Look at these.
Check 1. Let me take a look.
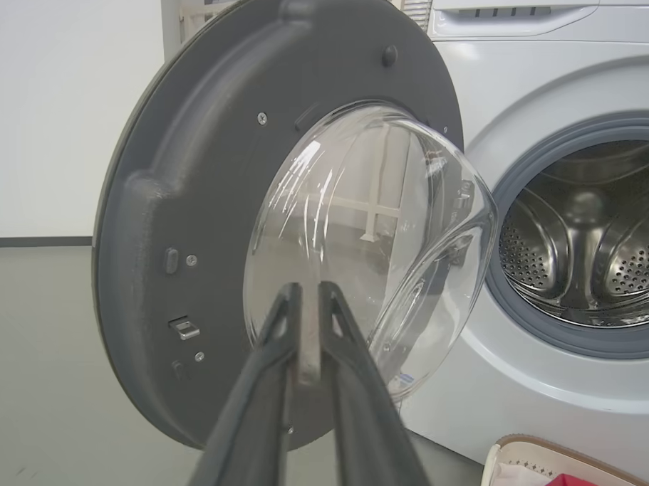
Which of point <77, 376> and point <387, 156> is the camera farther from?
Point <77, 376> is further.

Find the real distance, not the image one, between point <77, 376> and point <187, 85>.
Best guess: 779 mm.

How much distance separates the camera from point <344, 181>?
251 mm, roughly.

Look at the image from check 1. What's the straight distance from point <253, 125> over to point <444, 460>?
The distance is about 689 mm.

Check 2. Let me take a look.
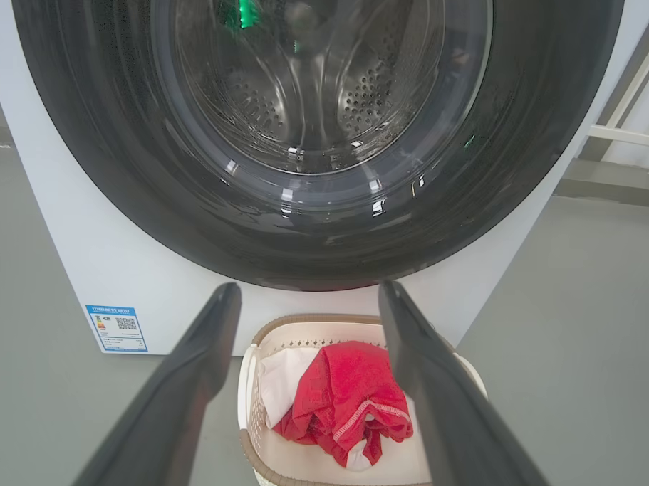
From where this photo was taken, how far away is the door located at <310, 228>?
Looks like 387 mm.

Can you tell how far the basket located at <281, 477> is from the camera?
Looks like 331 mm.

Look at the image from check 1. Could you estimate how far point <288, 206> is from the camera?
It's 244 mm away.

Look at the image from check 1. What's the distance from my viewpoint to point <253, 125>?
Around 218 mm.

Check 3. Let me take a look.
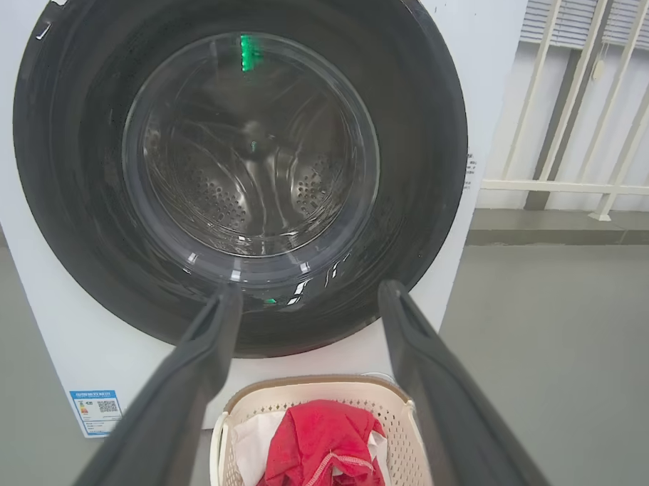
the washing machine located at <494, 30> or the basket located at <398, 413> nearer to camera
The washing machine is nearer the lens.

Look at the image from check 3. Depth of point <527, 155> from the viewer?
Roughly 1483 mm from the viewpoint.

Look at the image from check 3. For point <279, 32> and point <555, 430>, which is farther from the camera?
Point <555, 430> is the more distant one.

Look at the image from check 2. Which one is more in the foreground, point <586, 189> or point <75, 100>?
That would be point <75, 100>.

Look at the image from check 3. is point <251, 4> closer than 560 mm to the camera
yes

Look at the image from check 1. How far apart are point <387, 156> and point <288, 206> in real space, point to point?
Around 88 mm, point to point.

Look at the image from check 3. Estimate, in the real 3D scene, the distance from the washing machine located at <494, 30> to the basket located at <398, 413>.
About 527 mm.

